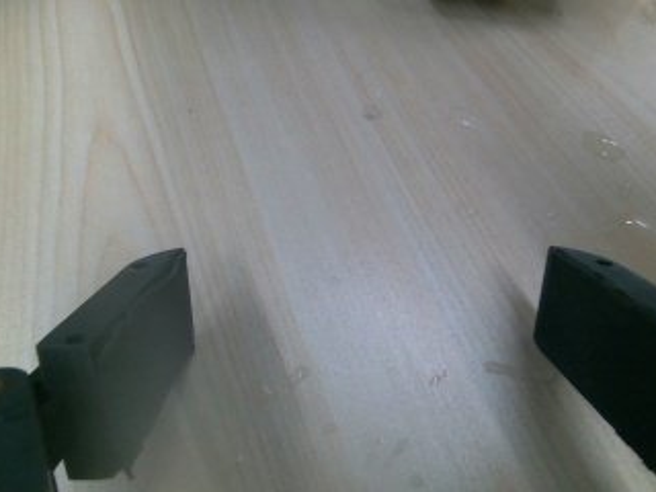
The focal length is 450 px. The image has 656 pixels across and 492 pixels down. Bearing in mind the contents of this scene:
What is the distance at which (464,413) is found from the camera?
95mm

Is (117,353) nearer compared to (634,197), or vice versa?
(117,353)

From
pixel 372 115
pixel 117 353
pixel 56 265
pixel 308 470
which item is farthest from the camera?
pixel 372 115

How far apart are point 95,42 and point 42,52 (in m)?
0.018

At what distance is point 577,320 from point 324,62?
11.1cm

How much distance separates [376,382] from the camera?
9.8 centimetres

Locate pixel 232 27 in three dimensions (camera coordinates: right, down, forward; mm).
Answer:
(-34, -78, 157)

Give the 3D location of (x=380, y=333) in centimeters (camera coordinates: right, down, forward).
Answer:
(1.2, 2.0, 10.3)

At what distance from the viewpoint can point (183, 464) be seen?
0.090 metres

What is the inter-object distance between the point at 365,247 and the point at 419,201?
0.020 metres

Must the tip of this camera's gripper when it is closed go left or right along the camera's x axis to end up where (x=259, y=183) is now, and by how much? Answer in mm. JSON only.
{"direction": "left", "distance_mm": 27}

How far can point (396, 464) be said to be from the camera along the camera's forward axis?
9.0 centimetres

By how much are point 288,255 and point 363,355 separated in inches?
1.24

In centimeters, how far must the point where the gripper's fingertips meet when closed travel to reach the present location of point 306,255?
1.4

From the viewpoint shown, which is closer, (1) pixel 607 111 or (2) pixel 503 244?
(2) pixel 503 244

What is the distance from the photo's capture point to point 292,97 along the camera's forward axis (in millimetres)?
140

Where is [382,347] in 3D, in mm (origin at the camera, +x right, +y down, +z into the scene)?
(12, 23, 102)

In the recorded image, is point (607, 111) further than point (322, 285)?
Yes

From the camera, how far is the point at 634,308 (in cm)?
6.7

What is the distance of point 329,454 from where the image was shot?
9.1cm

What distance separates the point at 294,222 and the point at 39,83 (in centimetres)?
10.1

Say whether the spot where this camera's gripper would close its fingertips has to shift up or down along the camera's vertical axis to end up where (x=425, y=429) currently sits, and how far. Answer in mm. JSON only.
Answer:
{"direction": "down", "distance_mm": 32}

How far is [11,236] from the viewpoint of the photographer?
4.56 inches

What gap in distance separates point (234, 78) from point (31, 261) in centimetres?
8.0

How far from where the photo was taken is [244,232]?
0.382 ft

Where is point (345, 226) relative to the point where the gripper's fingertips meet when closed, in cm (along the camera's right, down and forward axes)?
(-0.4, -1.2, 0.5)

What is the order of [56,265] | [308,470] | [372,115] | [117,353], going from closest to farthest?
1. [117,353]
2. [308,470]
3. [56,265]
4. [372,115]
